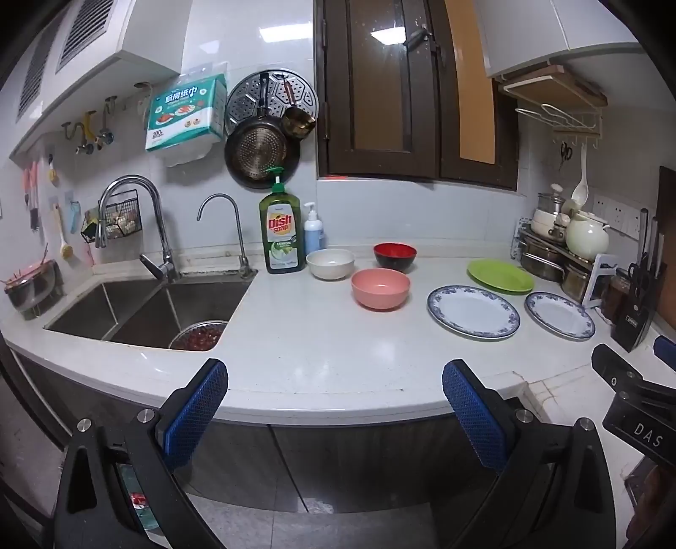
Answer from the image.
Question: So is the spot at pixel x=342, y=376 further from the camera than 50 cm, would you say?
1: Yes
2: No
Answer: 2: No

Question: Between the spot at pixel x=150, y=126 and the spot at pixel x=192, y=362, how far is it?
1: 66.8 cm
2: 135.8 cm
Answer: 1: 66.8 cm

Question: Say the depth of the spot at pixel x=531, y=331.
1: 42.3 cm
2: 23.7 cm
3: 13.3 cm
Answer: 1: 42.3 cm

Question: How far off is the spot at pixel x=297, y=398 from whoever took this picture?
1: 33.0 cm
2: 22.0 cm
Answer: 1: 33.0 cm

